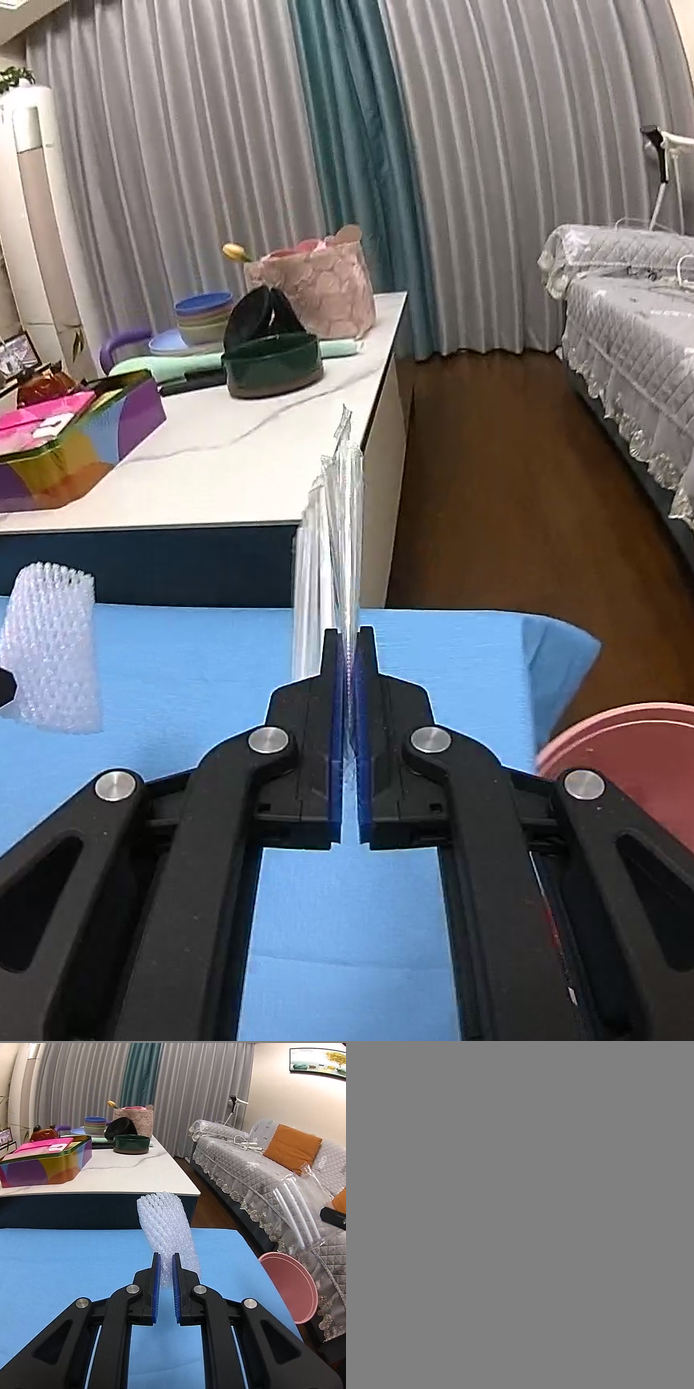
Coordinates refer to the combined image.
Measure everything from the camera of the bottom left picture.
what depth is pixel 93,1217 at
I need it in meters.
Pixel 93,1217 sits about 0.324 m away.
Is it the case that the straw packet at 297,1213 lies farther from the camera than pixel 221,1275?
No
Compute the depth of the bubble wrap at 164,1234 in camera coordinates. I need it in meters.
Depth: 0.142 m.
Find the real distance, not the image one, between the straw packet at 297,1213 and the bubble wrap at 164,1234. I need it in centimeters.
Just about 17.1 cm.
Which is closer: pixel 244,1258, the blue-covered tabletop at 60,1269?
The blue-covered tabletop at 60,1269 is nearer the lens.
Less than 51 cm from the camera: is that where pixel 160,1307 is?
Yes
